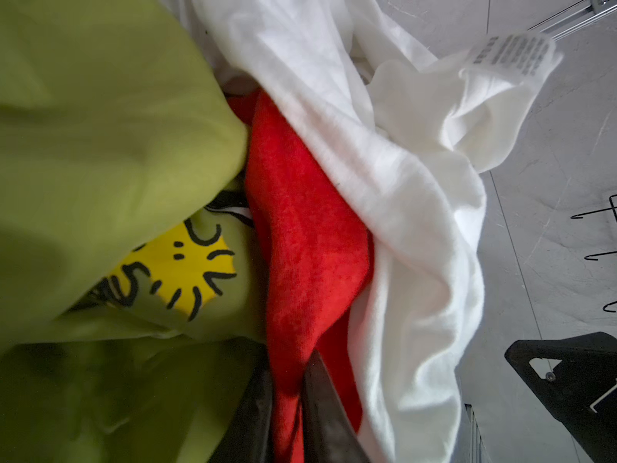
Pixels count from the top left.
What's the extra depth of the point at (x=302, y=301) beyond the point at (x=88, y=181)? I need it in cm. 3.5
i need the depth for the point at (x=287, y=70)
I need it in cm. 8.5
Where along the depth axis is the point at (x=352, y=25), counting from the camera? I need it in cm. 14.2
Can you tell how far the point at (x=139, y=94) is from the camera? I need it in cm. 6.5
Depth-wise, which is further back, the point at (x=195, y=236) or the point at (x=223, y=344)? point at (x=223, y=344)
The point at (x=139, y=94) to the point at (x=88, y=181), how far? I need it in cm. 3.2
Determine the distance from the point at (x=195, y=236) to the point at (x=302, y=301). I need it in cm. 3.8
